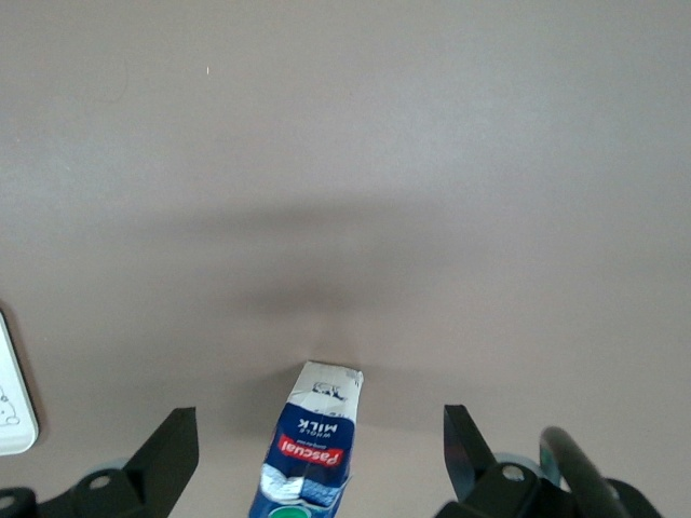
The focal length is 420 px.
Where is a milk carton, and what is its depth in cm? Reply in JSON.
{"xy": [306, 469], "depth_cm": 32.1}
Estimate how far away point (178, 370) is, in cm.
53.6
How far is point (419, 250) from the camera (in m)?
0.48
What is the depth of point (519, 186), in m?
0.46
